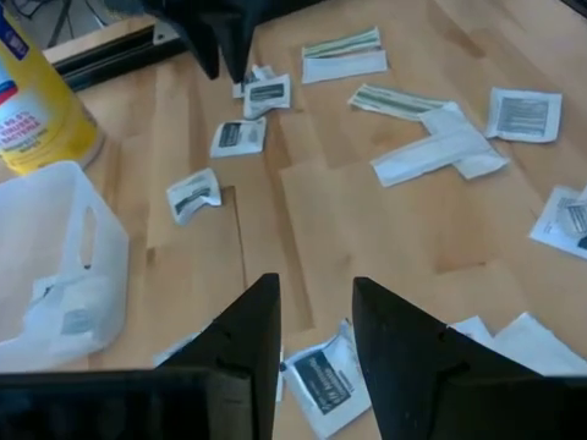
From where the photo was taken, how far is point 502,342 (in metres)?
0.234

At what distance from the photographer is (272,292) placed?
0.309ft

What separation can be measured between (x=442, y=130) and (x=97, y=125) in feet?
1.252

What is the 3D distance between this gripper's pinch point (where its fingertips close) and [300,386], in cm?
16.0

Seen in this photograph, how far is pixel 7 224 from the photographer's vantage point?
35.2cm

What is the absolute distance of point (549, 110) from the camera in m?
0.324

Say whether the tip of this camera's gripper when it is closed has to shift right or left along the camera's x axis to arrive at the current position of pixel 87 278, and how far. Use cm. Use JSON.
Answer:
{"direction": "left", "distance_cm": 15.4}

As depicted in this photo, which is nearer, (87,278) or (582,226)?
(582,226)

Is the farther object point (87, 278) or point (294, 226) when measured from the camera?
point (294, 226)

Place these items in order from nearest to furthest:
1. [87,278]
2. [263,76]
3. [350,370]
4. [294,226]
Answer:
[350,370]
[87,278]
[294,226]
[263,76]

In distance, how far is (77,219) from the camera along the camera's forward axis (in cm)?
28.2

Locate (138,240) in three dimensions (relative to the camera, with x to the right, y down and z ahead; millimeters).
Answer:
(-142, 18, 358)

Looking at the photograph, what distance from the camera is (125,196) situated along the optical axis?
399 millimetres

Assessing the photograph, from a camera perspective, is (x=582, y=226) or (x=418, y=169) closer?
(x=582, y=226)

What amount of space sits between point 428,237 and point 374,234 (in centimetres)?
3.8

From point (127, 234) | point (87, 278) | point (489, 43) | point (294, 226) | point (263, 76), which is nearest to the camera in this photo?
point (87, 278)

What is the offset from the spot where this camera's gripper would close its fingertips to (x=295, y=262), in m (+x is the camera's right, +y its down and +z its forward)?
(-0.006, 0.012, 0.194)

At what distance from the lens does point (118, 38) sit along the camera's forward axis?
22.89 inches

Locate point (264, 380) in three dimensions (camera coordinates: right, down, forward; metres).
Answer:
(-0.006, 0.031, 0.076)

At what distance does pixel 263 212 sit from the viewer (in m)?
0.341

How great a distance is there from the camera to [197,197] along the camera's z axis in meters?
0.368

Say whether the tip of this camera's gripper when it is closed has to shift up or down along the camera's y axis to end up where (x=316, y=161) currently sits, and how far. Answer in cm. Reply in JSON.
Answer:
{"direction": "up", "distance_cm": 7.3}

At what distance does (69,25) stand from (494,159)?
3028 millimetres

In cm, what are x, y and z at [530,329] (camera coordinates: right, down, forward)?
(13.9, 6.4, 23.4)

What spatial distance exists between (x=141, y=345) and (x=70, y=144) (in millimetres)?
254

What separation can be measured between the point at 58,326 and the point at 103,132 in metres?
0.285

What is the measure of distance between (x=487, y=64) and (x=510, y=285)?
23.0 cm
